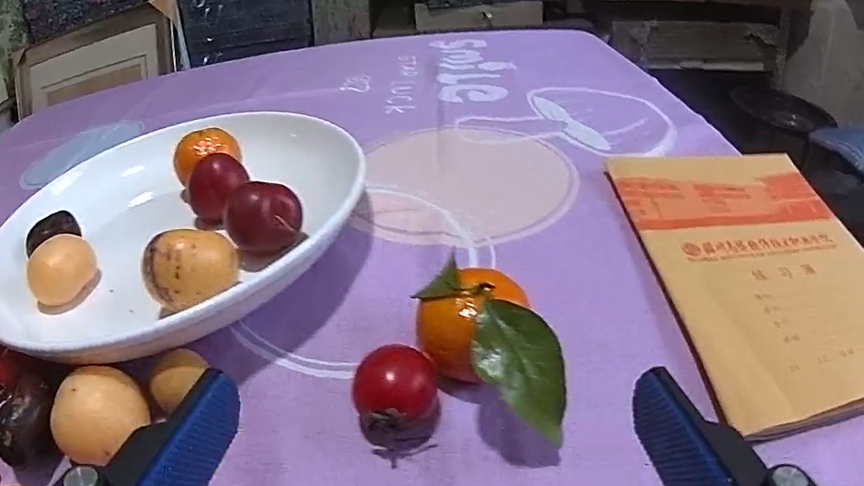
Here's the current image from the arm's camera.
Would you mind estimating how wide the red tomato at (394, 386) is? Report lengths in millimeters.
Something like 30 mm.
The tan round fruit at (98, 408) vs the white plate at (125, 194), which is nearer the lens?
The tan round fruit, I think.
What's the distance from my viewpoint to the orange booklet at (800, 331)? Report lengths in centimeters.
18.9 cm.
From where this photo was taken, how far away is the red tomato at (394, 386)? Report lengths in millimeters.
169 mm or so.
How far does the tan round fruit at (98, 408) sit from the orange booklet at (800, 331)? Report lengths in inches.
That's roughly 12.1 in.
